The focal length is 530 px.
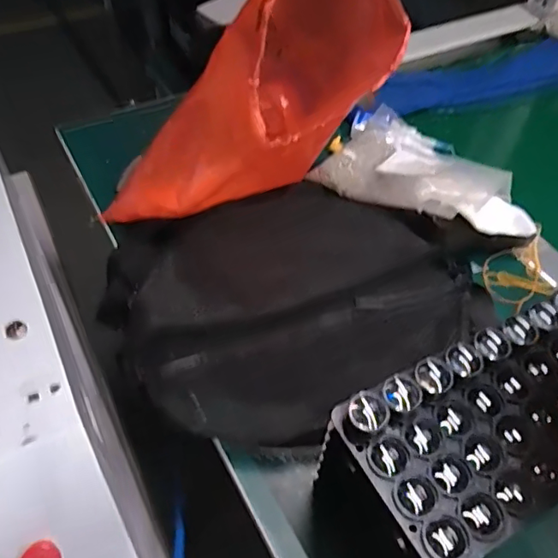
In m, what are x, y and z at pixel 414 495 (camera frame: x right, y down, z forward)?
(0.073, 0.117, 0.285)

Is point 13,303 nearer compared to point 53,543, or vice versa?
point 53,543

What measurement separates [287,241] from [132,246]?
0.16 meters

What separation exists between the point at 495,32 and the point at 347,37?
50.1 centimetres

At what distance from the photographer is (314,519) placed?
373 millimetres

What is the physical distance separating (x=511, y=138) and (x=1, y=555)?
3.010 feet

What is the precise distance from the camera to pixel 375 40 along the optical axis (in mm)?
488

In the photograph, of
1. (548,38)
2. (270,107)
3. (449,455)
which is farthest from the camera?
(548,38)

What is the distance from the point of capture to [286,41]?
48.7cm

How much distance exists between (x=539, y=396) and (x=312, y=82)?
369 mm

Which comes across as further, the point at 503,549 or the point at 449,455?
the point at 503,549

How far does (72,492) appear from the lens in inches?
16.69

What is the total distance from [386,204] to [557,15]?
1.874ft

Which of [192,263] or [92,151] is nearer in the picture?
[192,263]

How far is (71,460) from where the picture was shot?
423 mm

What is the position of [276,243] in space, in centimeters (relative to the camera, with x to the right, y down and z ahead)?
(-0.3, -3.1, 45.5)

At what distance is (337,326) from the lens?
434 millimetres

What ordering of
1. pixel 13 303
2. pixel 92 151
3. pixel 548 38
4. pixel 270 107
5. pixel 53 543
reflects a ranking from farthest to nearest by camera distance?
pixel 548 38 > pixel 92 151 > pixel 270 107 > pixel 13 303 > pixel 53 543

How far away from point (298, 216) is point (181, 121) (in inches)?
5.06

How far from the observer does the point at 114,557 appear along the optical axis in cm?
42.7

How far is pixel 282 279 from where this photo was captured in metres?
0.45

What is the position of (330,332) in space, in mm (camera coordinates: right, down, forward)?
(42, 44, 432)

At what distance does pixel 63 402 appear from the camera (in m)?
0.44
